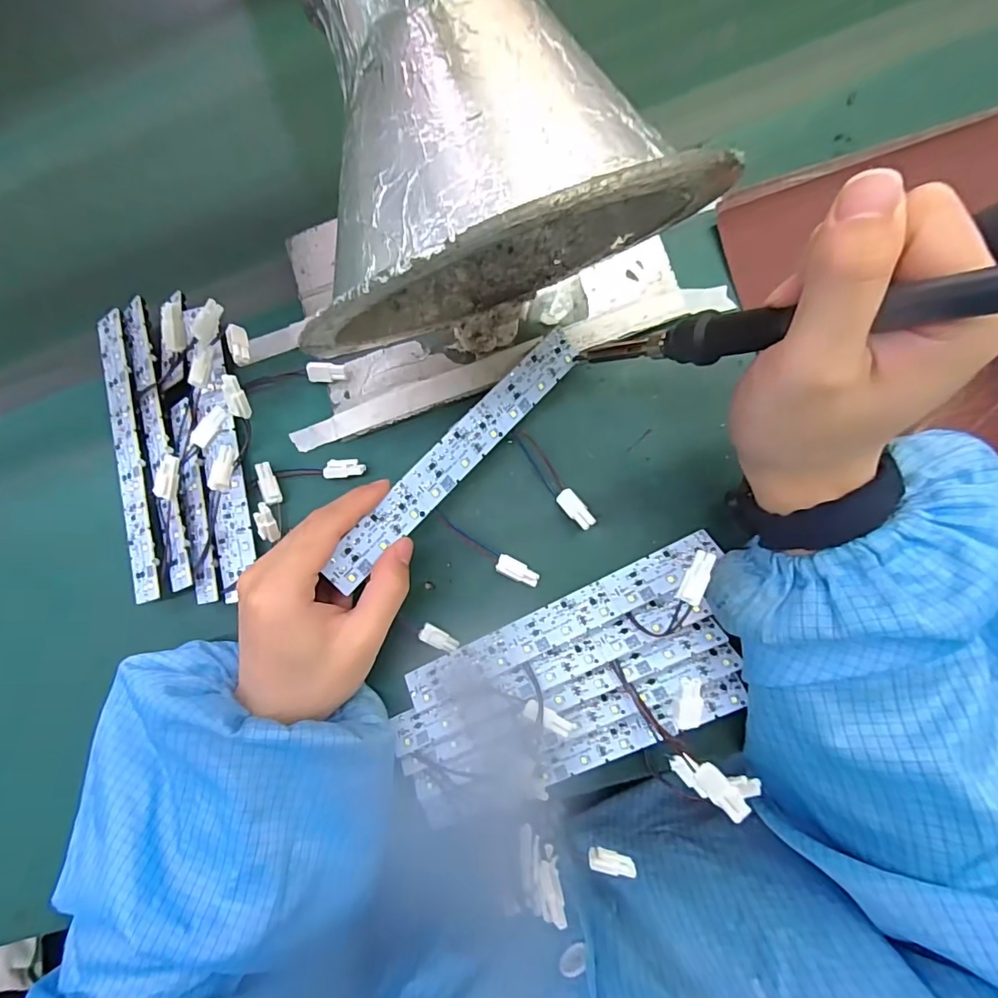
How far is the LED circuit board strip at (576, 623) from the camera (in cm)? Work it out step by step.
Endpoints: (411, 697), (719, 548)
Actual size ≈ 19.7 cm
Apparent size = √((719 − 411)² + (697 − 548)²) = 342 px
Focal length ≈ 500 px
Depth = focal length × actual size ÷ apparent size = 500 × 19.7 ÷ 342 = 28.8 cm
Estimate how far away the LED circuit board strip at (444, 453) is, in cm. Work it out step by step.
Endpoints: (568, 340), (329, 584)
Actual size ≈ 18.9 cm
Apparent size = √((568 − 329)² + (584 − 340)²) = 342 px
Depth = focal length × actual size ÷ apparent size = 500 × 18.9 ÷ 342 = 27.6 cm
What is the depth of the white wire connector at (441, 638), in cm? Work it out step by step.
Endpoints: (420, 630), (458, 649)
Actual size ≈ 2.6 cm
Apparent size = √((458 − 420)² + (649 − 630)²) = 42 px
Depth = focal length × actual size ÷ apparent size = 500 × 2.6 ÷ 42 = 31.0 cm
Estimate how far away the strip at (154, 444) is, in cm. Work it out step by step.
Endpoints: (133, 299), (181, 590)
Actual size ≈ 18.8 cm
Apparent size = √((181 − 133)² + (590 − 299)²) = 295 px
Depth = focal length × actual size ÷ apparent size = 500 × 18.8 ÷ 295 = 31.9 cm
